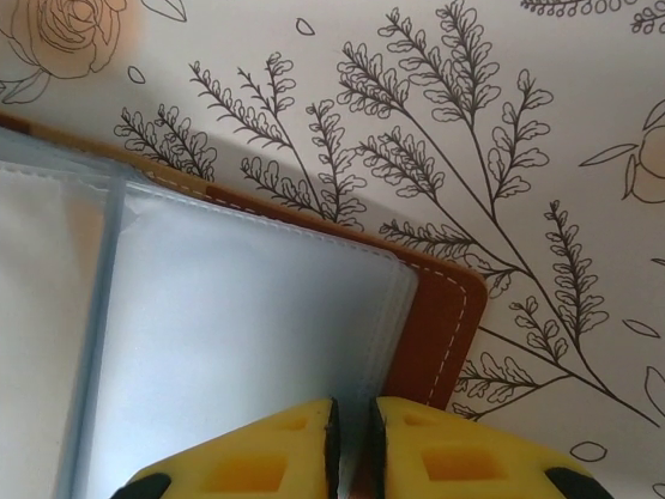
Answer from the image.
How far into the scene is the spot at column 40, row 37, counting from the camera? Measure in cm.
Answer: 10.2cm.
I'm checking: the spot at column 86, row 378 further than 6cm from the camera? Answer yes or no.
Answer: Yes.
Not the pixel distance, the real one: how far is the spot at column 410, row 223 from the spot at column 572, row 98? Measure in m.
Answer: 0.036m.
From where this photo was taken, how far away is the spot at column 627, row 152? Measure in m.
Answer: 0.079m.
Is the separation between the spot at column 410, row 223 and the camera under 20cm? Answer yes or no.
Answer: Yes.
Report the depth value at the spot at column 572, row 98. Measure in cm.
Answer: 7.9cm.
